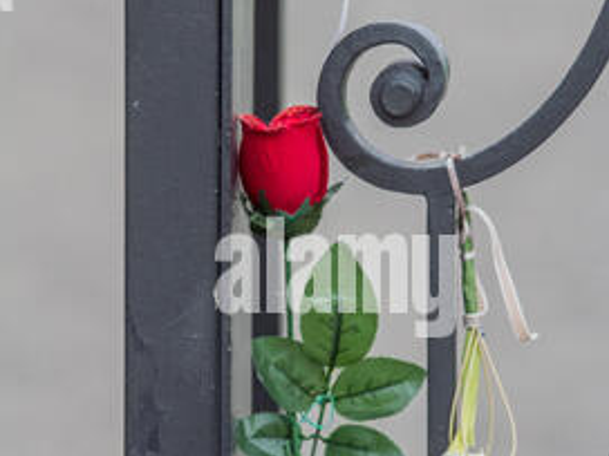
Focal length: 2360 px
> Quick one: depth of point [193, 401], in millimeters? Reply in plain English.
Point [193, 401] is at a depth of 1484 mm.
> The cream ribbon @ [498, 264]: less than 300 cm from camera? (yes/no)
yes
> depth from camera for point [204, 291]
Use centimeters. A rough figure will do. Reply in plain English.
Point [204, 291] is at a depth of 148 cm.
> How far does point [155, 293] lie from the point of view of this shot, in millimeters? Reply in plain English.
From the viewpoint of this photo, point [155, 293] is 1486 mm away.
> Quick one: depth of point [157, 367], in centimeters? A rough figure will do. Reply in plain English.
The estimated depth of point [157, 367] from the camera is 149 cm.
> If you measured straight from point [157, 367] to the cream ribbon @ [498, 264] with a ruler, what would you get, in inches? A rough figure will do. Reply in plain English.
distance from point [157, 367] to the cream ribbon @ [498, 264] is roughly 9 in
